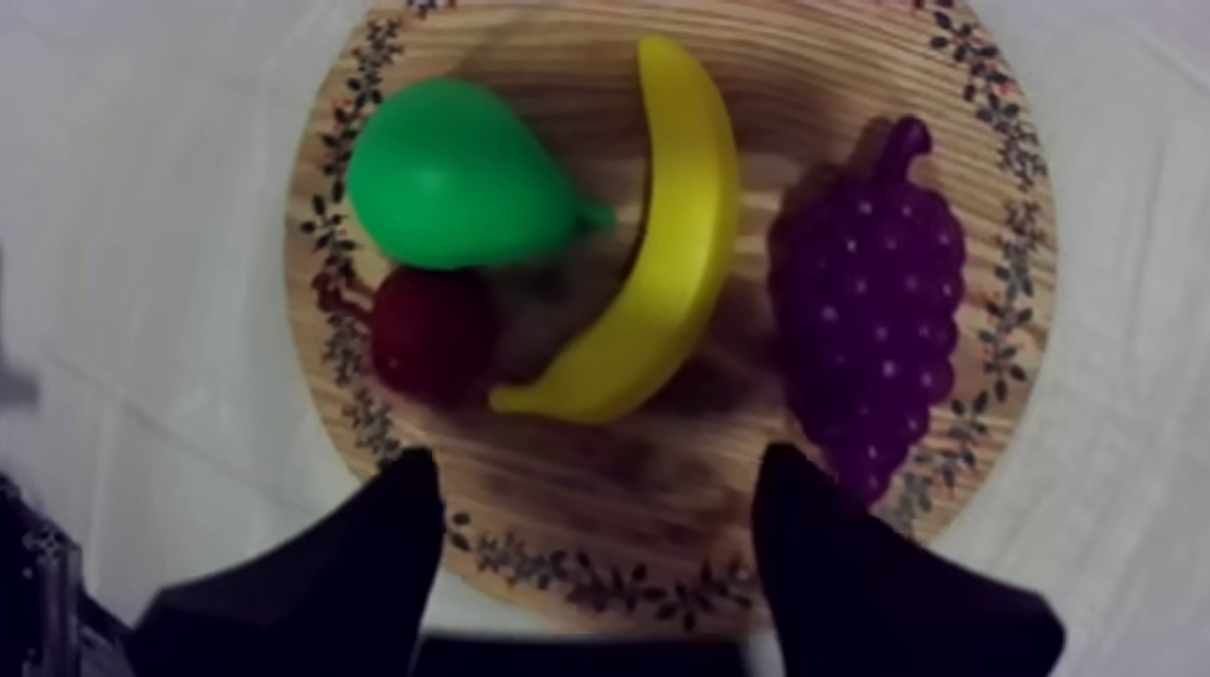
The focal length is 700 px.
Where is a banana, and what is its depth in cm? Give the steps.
Location: (620, 361)
Edges: (572, 421), (715, 85)
Size in pixels = √((715 − 572)² + (421 − 85)²) = 365 px
Real size ≈ 12.7 cm
Distance from the camera = focal length × real size ÷ size in pixels = 700 × 12.7 ÷ 365 = 24.4 cm
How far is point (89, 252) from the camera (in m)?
0.279
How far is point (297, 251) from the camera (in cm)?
26.1
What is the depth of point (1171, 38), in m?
0.228
